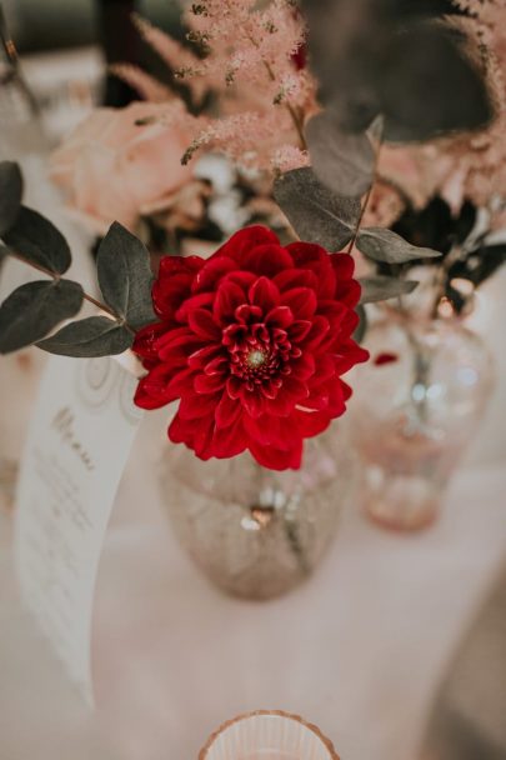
| the paper menu card distance from viewpoint | 44 cm |
| camera-to-blush pink rose distance | 44 cm |
| the red dahlia flower at (251, 346) distance from viewpoint | 36 cm |
| lens-to-textured glass vase at (416, 414) distance | 57 cm |
